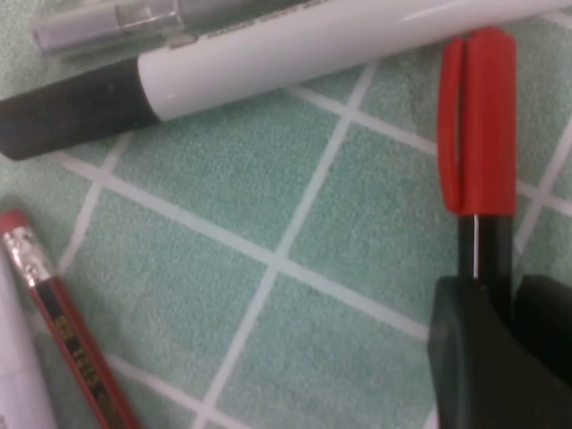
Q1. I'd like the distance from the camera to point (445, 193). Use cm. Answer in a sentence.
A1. Point (445, 193) sits 11.5 cm from the camera.

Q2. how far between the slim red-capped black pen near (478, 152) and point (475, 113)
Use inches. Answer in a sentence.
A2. distance from the slim red-capped black pen near (478, 152) to point (475, 113) is roughly 0.3 in

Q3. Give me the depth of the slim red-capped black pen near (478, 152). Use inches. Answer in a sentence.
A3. The camera is separated from the slim red-capped black pen near (478, 152) by 4.4 in.

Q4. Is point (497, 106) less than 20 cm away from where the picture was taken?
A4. yes

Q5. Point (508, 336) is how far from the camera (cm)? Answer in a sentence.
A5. The camera is separated from point (508, 336) by 8.6 cm.

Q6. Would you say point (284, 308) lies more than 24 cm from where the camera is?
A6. no

